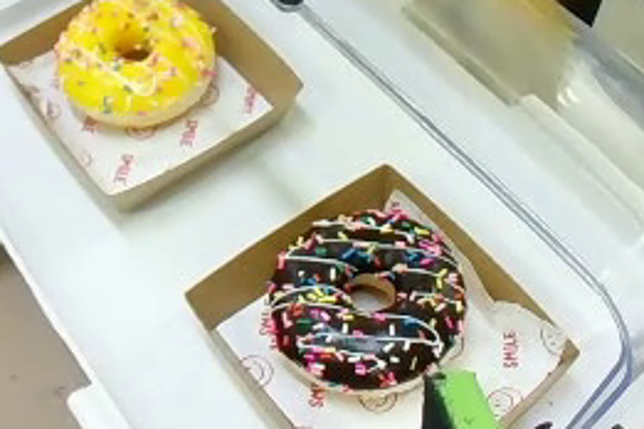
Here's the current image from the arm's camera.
The span of the donut at (349, 348) from edge to edge is 9.1 cm.
The z-distance from the camera to the donut at (349, 348) is 38.5 cm.
